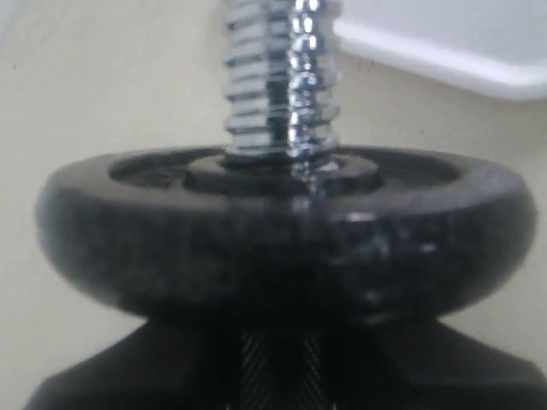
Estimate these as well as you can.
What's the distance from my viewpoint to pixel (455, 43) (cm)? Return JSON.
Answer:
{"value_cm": 19.7}
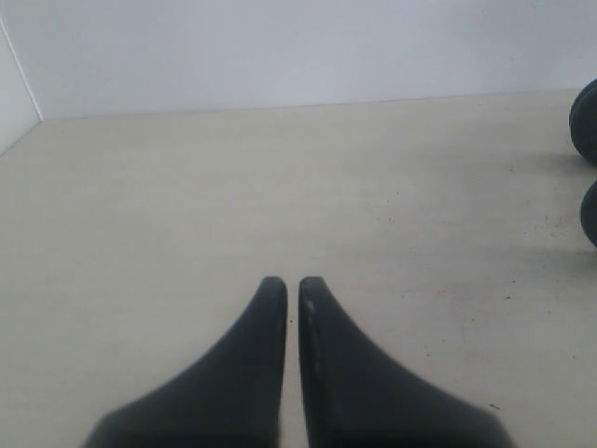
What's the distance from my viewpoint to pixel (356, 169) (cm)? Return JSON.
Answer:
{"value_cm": 50.5}
